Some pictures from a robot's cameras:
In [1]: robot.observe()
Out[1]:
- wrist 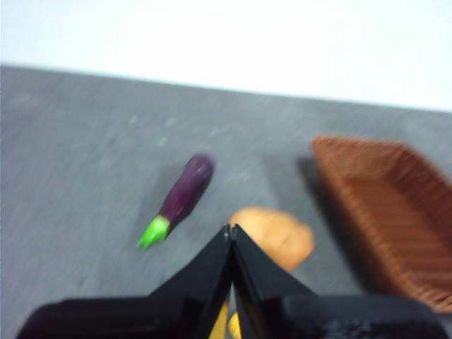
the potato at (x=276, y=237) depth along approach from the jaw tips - 16.2 centimeters
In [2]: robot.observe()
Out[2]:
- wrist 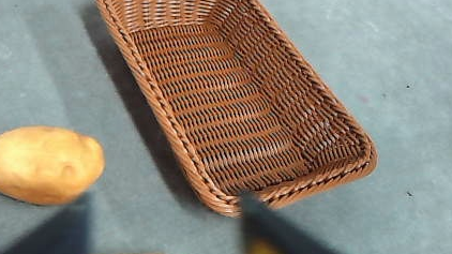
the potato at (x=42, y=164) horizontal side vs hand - left
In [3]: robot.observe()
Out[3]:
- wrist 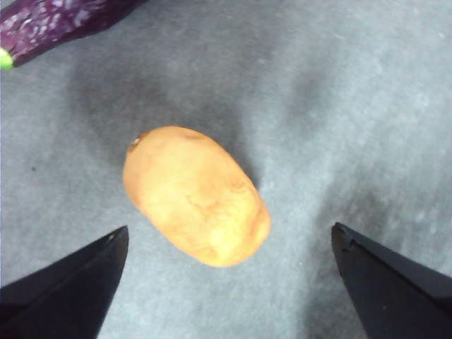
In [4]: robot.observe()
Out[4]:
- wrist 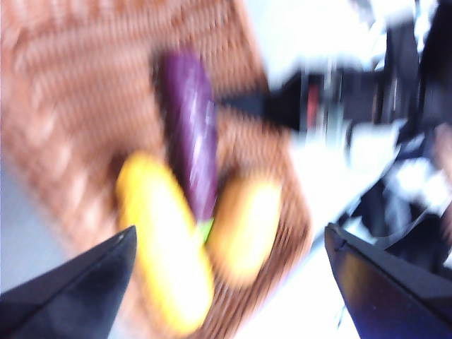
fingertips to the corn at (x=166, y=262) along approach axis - 9.3 centimeters
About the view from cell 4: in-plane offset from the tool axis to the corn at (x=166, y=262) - 5.0 centimeters left; 8.2 centimeters down
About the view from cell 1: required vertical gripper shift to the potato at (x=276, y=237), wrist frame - 10.3 centimeters down
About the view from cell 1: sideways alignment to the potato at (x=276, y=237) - 4.5 centimeters right
